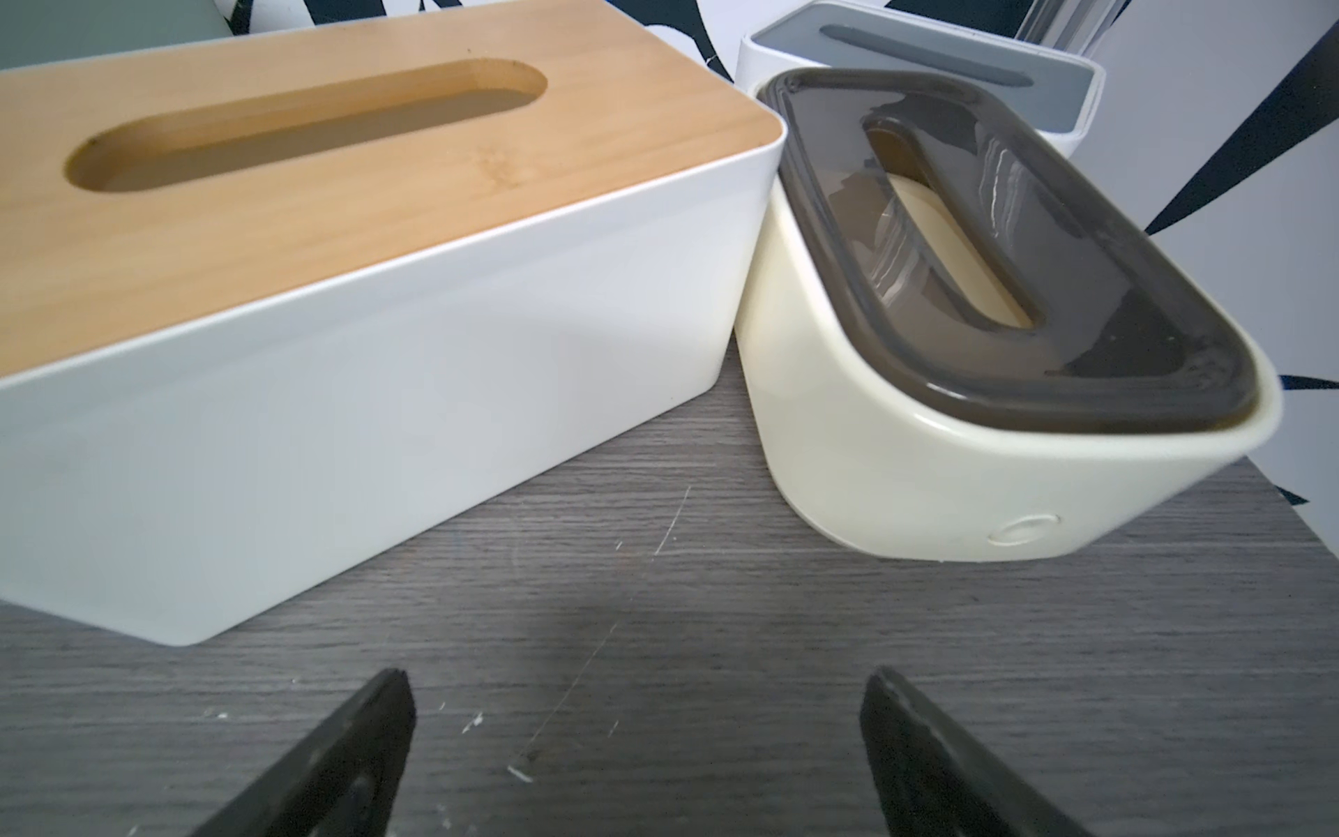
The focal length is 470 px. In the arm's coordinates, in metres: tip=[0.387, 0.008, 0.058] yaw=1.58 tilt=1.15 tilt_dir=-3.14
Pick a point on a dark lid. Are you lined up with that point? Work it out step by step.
Dark lid: pixel (1000, 305)
Where the gripper would land if it went straight down: (645, 730)
Error right in the image ≈ 0.098 m
Error up in the image ≈ 0.086 m
Image right, in the arm's axes = (cos(yaw), sin(yaw)) = (cos(1.58), sin(1.58)) = (-0.009, 1.000)
Image up, in the arm's axes = (-sin(yaw), cos(yaw)) = (-1.000, -0.009)
Move = error right × image right + error up × image up = 0.098 × (-0.009, 1.000) + 0.086 × (-1.000, -0.009) = (-0.087, 0.097) m
Target = tip + move = (0.387, 0.008) + (-0.087, 0.097) = (0.300, 0.105) m
Distance to move = √((-0.087)² + 0.097²) = 0.130 m
Lined up (within 0.02 m)? 0.130 ≥ 0.02, so no
